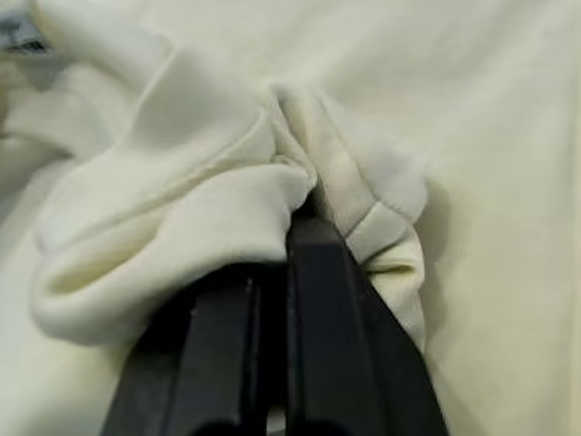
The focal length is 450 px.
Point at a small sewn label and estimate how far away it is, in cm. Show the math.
Position in the image: (8, 29)
Edges: (8, 6), (8, 54)
Size in pixels = 54 − 6 = 48 px
Real size ≈ 1.4 cm
Depth = focal length × real size / size in pixels = 450 × 1.4 / 48 = 13.1 cm
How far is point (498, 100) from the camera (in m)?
0.112
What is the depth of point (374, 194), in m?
0.091
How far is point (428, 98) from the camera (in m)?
0.118
